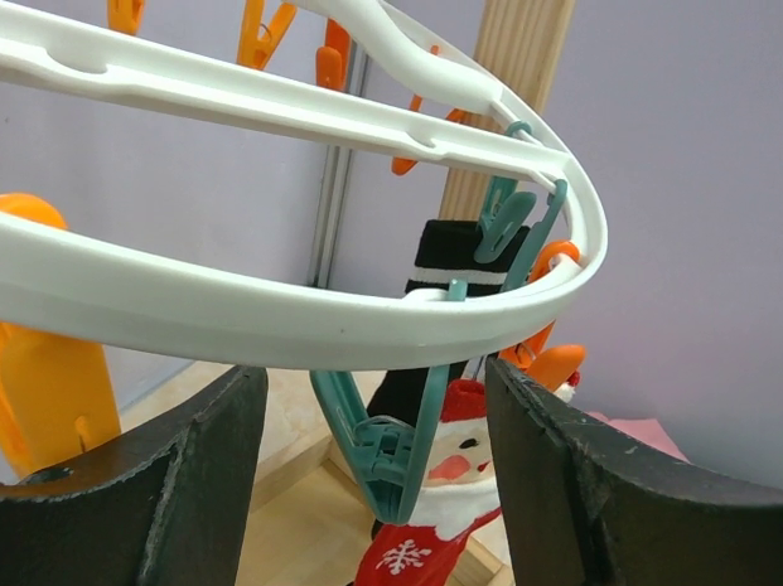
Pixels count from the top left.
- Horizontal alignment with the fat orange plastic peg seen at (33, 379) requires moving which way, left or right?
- For the fat orange plastic peg seen at (33, 379), it's left.
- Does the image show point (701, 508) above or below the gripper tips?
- Point (701, 508) appears below the gripper tips in the image.
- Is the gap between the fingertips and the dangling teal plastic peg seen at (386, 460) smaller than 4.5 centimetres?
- yes
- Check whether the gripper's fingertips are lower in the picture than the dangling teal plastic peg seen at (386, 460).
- No.
